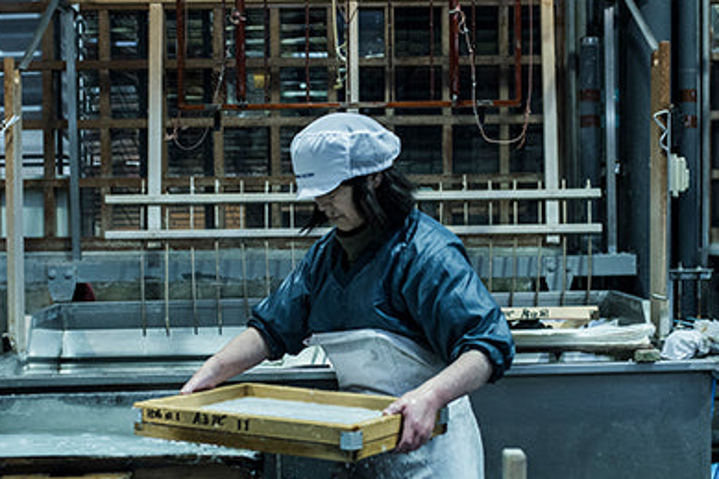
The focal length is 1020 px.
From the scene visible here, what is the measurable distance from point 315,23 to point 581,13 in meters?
1.36

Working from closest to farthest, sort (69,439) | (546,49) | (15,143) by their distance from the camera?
1. (69,439)
2. (15,143)
3. (546,49)

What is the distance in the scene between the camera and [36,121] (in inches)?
207

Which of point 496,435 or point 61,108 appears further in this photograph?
point 61,108

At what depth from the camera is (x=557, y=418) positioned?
3.27 metres

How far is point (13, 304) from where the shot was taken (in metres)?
3.86

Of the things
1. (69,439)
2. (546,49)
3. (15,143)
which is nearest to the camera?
(69,439)

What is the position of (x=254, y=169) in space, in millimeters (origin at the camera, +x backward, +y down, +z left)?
(-5335, -364, 548)

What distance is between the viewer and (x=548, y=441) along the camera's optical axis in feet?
10.7

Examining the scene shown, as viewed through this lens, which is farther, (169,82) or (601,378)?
(169,82)

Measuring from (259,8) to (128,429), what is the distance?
9.06 ft

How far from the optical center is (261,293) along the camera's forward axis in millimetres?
4774

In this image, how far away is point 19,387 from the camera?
328cm

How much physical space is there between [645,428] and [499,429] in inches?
18.5

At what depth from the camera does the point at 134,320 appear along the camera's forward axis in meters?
4.46

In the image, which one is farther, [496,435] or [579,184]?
[579,184]

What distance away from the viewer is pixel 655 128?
147 inches

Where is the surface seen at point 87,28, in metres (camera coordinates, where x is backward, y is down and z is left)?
(-5.40, -1.10, 1.43)

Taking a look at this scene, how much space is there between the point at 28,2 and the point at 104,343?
2.09 metres

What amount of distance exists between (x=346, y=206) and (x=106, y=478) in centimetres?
88

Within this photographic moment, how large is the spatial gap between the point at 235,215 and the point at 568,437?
2451 millimetres

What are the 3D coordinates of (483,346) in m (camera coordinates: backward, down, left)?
(-2.27, 0.24, -0.28)

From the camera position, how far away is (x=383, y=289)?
2482 millimetres
